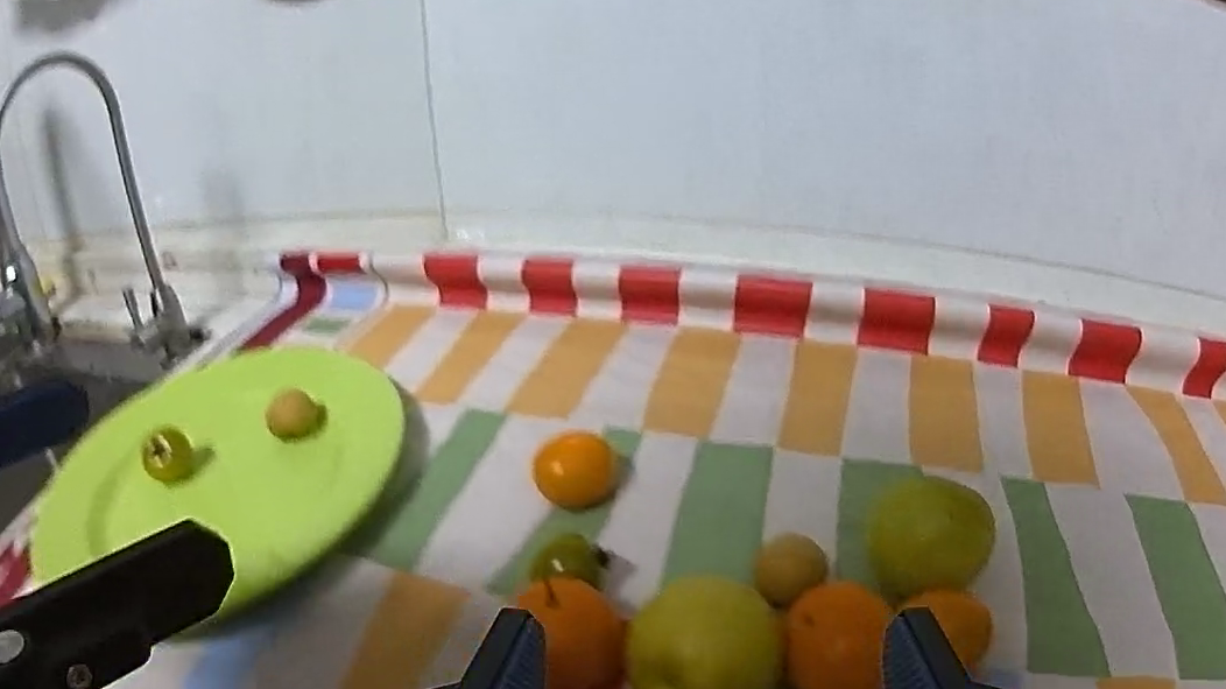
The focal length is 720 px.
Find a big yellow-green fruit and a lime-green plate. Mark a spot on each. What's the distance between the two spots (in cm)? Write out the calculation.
Big yellow-green fruit: at (705, 653), depth ~ 20.4 cm
Lime-green plate: at (297, 478), depth ~ 30.9 cm
Gap in the image plane ~ 20.5 cm
Depth gap = 30.9 - 20.4 = 10.5 cm
Distance = sqrt(gap in the image plane**2 + depth gap**2) = sqrt(20.5**2 + 10.5**2) = 23.0 cm
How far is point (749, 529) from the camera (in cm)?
30.1
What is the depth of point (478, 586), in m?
0.270
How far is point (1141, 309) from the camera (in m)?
0.393
